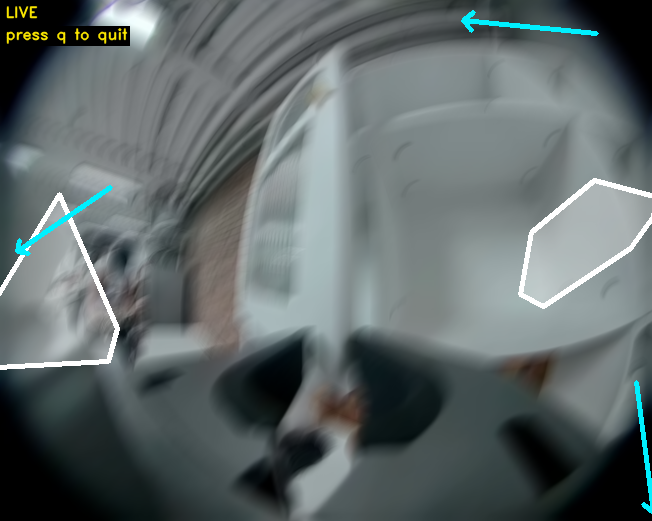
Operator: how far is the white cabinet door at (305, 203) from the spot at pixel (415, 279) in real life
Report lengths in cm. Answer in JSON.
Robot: {"value_cm": 34.2}
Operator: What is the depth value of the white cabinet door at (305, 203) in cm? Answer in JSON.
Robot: {"value_cm": 13.7}
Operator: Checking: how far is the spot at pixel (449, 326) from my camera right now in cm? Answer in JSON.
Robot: {"value_cm": 29.9}
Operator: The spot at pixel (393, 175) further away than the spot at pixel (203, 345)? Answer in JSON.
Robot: {"value": false}
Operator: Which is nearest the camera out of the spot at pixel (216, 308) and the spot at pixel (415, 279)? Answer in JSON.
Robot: {"value": "spot at pixel (415, 279)"}
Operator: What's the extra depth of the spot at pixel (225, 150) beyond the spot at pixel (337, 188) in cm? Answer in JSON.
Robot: {"value_cm": 102.7}
